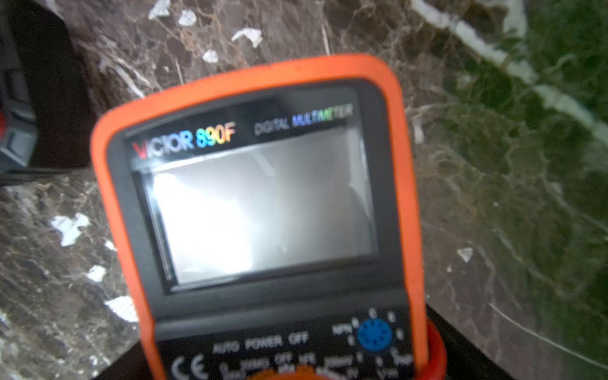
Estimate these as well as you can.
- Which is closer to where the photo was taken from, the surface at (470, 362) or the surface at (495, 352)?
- The surface at (470, 362)
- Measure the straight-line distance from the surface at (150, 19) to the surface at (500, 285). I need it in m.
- Approximately 0.190 metres
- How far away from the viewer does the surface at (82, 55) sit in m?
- Approximately 0.096 metres
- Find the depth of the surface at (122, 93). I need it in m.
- Approximately 0.096 metres
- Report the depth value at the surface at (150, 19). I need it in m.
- Approximately 0.093 metres
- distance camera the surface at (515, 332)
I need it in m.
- Approximately 0.097 metres
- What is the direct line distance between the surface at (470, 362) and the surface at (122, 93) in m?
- Approximately 0.160 metres
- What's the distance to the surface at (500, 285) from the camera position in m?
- Approximately 0.095 metres
